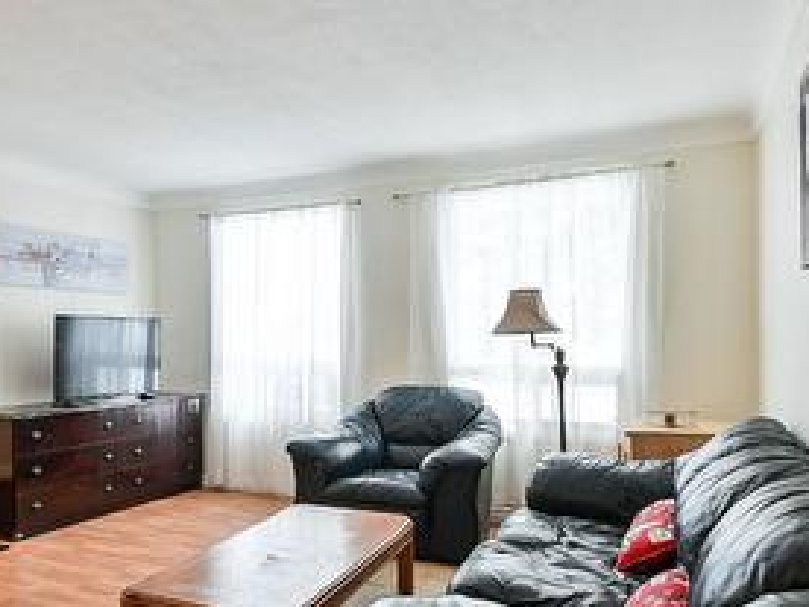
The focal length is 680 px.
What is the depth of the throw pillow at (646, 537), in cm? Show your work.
Endpoints: (648, 504), (648, 575)
Real size ≈ 21.8 cm
Size in pixels = 575 - 504 = 71 px
Distance from the camera = focal length × real size / size in pixels = 680 × 21.8 / 71 = 208.8 cm
